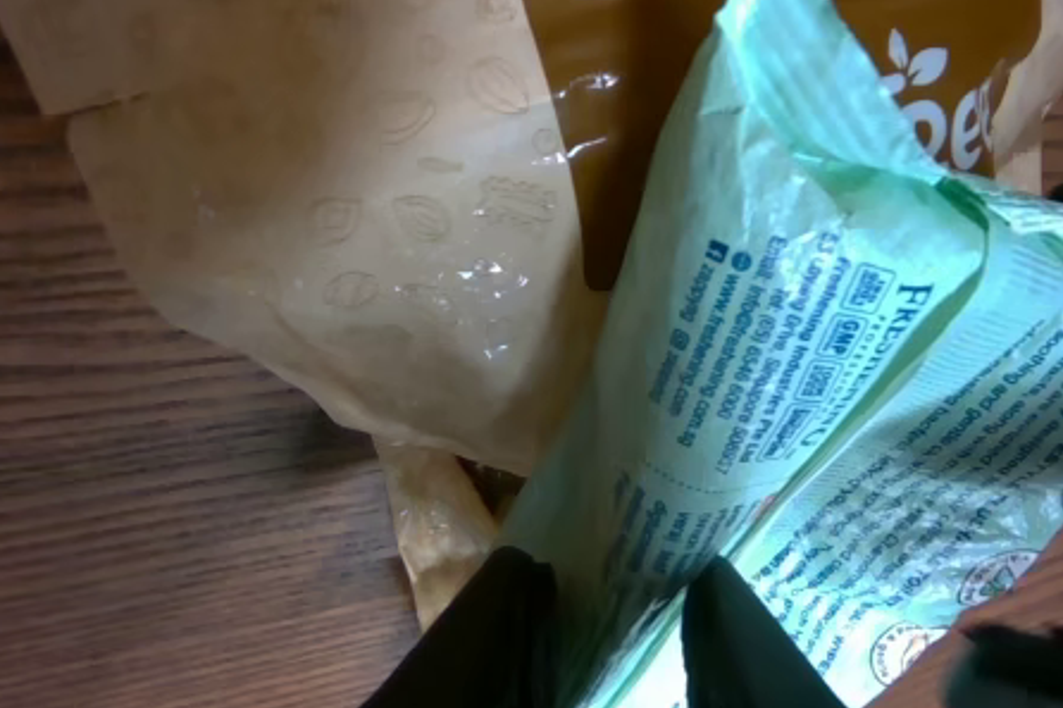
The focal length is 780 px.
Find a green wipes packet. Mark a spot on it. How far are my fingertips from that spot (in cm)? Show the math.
Where the fingertips would meet: at (602, 590), depth ≈ 9.5 cm
Green wipes packet: at (897, 342), depth ≈ 7.4 cm
Ahead = object depth - fingertip depth = 7.4 - 9.5 = -2.1 cm
Right of the fingertips ≈ 2.9 cm
Down from the fingertips ≈ -3.1 cm
Straight-line distance = √(ahead² + right² + down²) = √((-2.1)² + 2.9² + (-3.1)²) = 4.7 cm
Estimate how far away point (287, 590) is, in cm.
14.7
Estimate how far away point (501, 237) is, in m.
0.077
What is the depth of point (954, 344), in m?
0.077
